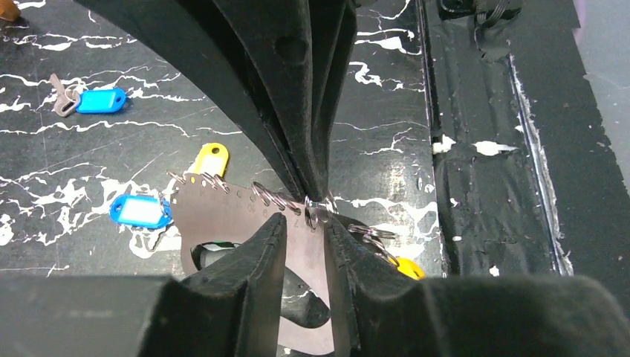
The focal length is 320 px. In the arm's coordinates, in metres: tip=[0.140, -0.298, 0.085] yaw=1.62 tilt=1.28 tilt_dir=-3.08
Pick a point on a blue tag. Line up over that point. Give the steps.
Blue tag: at (101, 102)
Going straight down, the gripper lands at: (306, 227)
Offset right in the image ~ -0.176 m
Offset up in the image ~ 0.125 m
Image right, in the arm's axes = (cos(yaw), sin(yaw)) = (cos(1.62), sin(1.62)) = (-0.049, 0.999)
Image up, in the arm's axes = (-sin(yaw), cos(yaw)) = (-0.999, -0.049)
Move = offset right * image right + offset up * image up = -0.176 * (-0.049, 0.999) + 0.125 * (-0.999, -0.049) = (-0.116, -0.182) m
Target = tip + move = (0.140, -0.298) + (-0.116, -0.182) = (0.024, -0.480) m
Length of the move = sqrt((-0.116)**2 + (-0.182)**2) = 0.216 m
Lined up already (within 0.02 m)? 0.216 >= 0.02, so no
